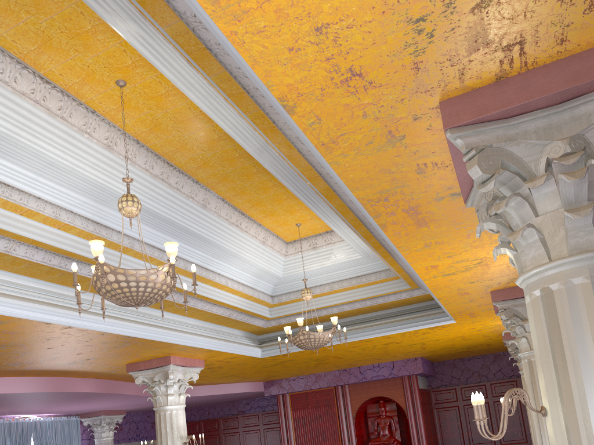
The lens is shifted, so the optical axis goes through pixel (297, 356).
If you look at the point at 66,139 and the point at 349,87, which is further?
the point at 66,139

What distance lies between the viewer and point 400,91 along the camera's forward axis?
2383 millimetres

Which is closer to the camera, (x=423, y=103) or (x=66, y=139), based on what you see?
(x=423, y=103)

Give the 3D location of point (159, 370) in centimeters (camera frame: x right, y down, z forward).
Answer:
(-254, 27, 919)

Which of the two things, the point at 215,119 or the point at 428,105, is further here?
the point at 215,119

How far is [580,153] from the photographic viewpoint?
234 centimetres

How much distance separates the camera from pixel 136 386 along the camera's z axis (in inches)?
486

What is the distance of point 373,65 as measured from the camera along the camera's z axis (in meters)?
2.19

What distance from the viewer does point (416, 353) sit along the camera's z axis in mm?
12900

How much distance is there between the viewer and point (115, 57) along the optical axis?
13.7ft

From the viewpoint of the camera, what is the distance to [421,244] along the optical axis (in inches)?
181

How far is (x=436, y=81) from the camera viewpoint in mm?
2348

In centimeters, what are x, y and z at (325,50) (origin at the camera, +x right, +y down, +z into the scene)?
(12, -127, 207)

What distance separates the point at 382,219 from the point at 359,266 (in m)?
5.00

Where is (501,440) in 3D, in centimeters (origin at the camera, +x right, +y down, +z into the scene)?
(613, 253, 1490)

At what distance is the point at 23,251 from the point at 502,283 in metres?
5.66

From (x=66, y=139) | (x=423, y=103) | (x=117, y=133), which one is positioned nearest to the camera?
(x=423, y=103)

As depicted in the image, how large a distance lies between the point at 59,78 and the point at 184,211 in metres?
2.20

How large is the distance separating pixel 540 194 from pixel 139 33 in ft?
9.18

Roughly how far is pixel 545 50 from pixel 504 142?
1.31 feet

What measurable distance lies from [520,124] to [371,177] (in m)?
0.98

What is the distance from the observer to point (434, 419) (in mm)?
15720

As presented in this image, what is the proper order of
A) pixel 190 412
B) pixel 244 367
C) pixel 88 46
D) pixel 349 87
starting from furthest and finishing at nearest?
pixel 190 412 > pixel 244 367 > pixel 88 46 > pixel 349 87
